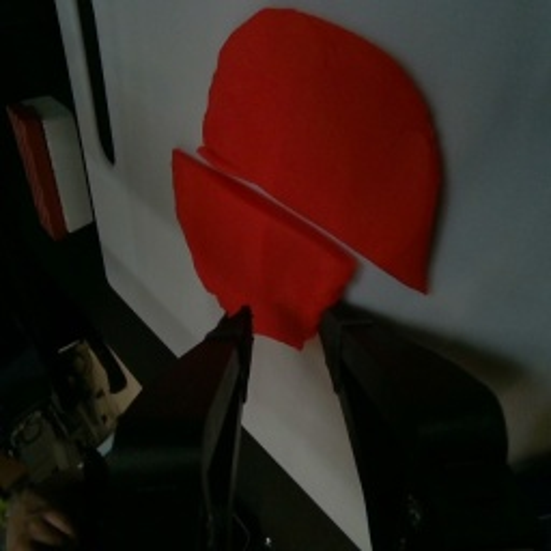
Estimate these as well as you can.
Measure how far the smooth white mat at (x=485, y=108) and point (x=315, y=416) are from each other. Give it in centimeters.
13.3 cm
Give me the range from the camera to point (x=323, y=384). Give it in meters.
0.166 m
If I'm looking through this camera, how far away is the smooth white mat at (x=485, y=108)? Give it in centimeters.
8.8 cm
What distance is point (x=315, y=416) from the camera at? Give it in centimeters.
18.0 cm
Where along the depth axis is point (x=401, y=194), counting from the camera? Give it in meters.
0.105 m
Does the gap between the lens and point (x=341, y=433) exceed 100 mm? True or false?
true
